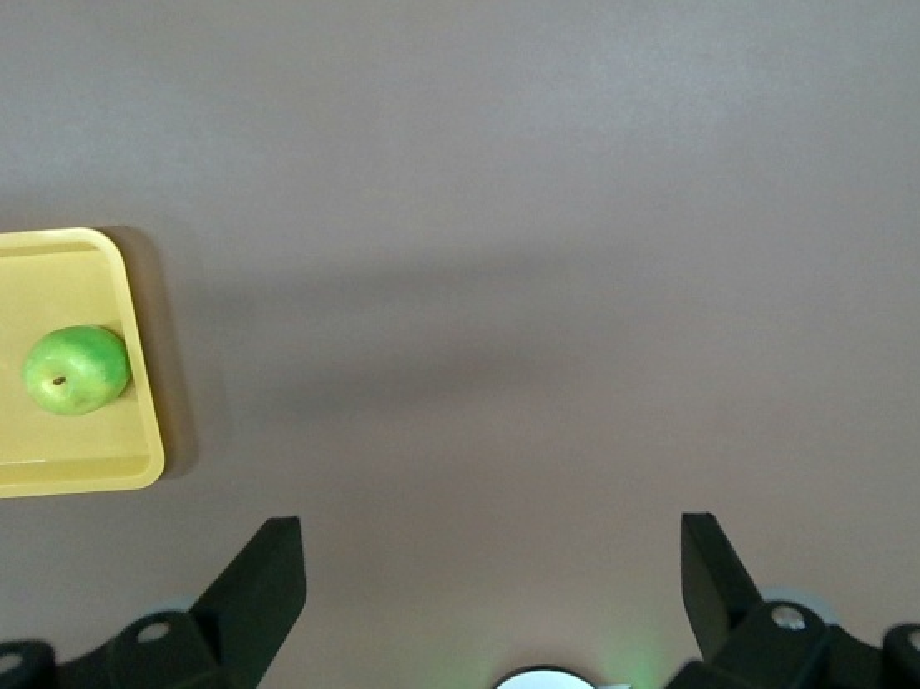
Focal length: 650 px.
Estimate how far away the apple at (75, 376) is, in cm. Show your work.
Physical size ≈ 8.1 cm
Edge pixels: (75, 326), (75, 414)
Size in pixels = 414 - 326 = 88 px
Distance = focal length × physical size / size in pixels = 650 × 8.1 / 88 = 59.8 cm
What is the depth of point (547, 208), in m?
0.596
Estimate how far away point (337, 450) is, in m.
0.656
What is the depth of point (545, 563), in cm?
67.3
